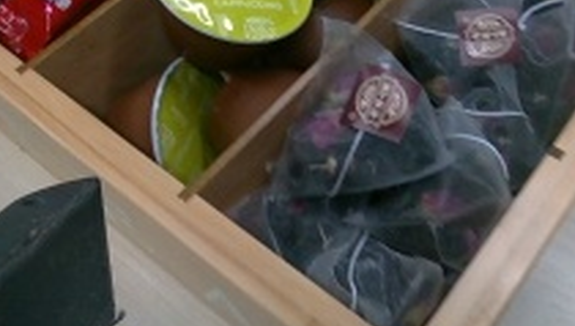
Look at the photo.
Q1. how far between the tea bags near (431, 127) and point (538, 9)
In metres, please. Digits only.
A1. 0.066

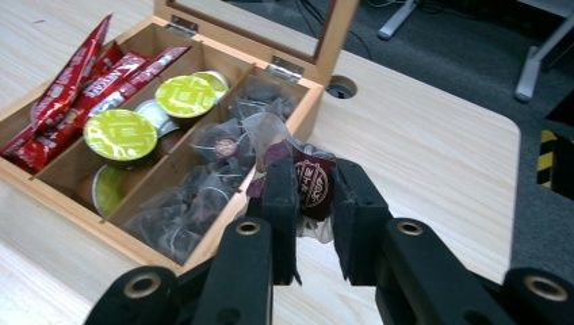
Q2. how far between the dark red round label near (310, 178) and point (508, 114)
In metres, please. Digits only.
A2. 1.605

